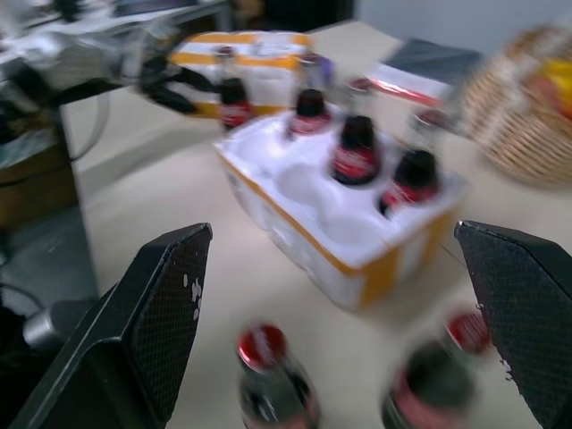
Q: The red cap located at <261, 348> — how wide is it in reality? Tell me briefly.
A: Around 0.026 m, I'd say.
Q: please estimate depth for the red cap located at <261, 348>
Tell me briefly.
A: 0.190 m from the camera.
